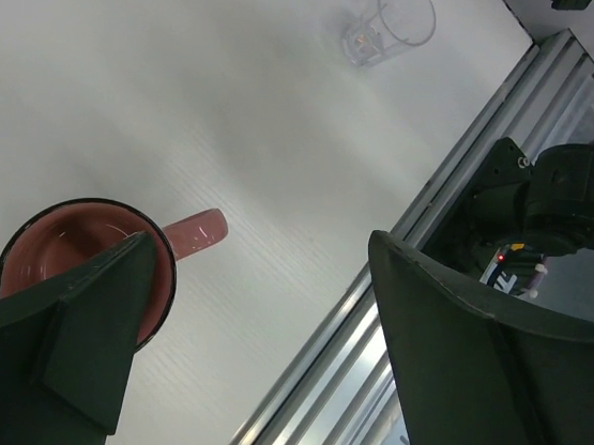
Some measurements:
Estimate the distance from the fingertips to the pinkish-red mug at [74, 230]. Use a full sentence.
From the fingertips, the distance to the pinkish-red mug at [74, 230] comes to 21.3 centimetres.
